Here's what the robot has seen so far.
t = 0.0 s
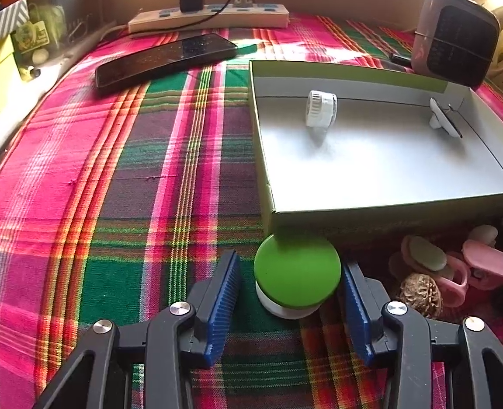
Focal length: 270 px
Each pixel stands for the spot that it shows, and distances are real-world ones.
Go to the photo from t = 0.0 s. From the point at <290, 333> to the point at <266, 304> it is 0.02 m.
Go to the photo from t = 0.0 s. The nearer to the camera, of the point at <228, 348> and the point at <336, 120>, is the point at <228, 348>.
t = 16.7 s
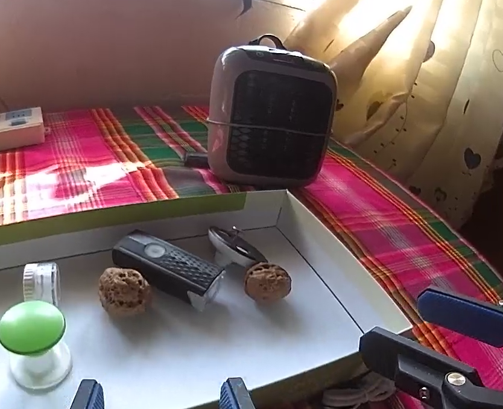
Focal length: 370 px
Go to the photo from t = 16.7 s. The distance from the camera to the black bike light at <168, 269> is 0.21 m.
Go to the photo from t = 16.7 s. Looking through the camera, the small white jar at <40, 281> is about 0.17 m away.
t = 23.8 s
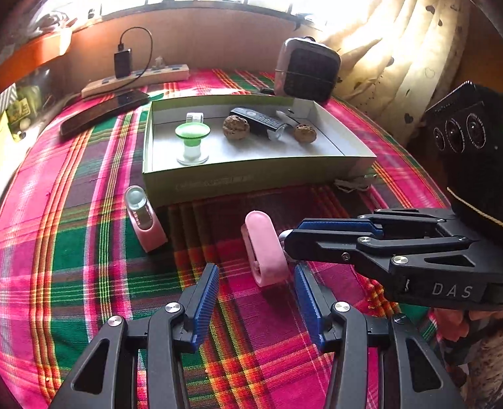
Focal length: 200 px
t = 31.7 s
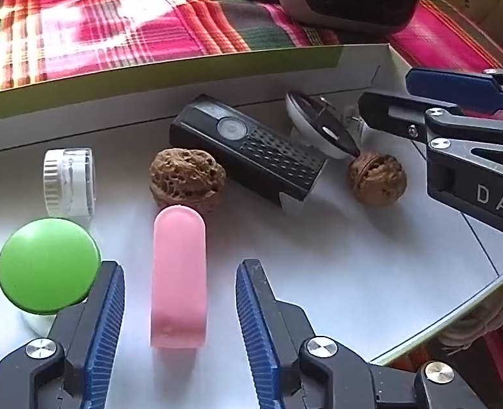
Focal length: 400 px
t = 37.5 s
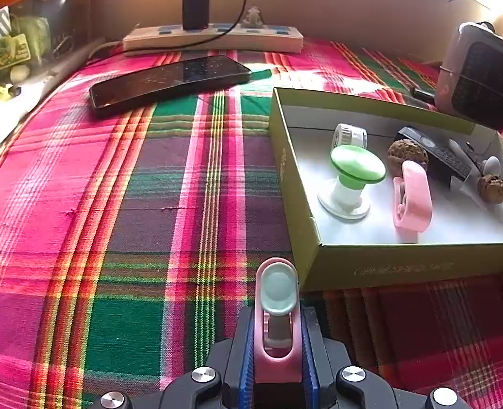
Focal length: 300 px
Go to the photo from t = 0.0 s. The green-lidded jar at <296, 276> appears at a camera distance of 0.10 m.
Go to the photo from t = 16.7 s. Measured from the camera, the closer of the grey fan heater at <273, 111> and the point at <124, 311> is the point at <124, 311>.
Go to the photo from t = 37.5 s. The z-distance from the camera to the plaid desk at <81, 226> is 0.16 m.
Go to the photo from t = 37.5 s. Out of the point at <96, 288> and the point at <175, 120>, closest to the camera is the point at <96, 288>.
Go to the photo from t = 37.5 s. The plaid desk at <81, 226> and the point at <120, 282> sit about 0.05 m from each other.
